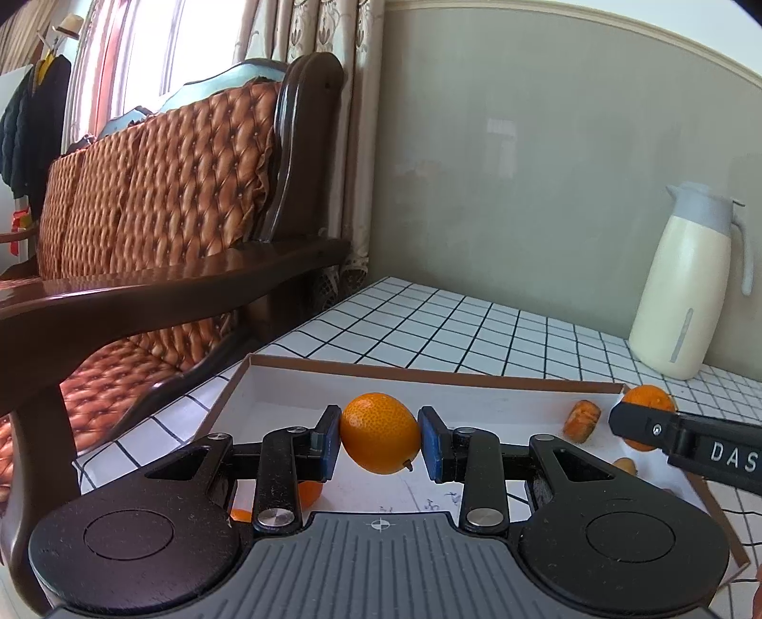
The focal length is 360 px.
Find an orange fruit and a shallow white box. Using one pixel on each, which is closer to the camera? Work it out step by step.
Orange fruit: pixel (379, 433), depth ≈ 12.6 cm
Shallow white box: pixel (271, 392), depth ≈ 26.3 cm
Compare the depths: 12.6 < 26.3
Answer: orange fruit
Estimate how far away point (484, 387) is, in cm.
26.4
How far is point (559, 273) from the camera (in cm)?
53.2
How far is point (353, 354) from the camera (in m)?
0.375
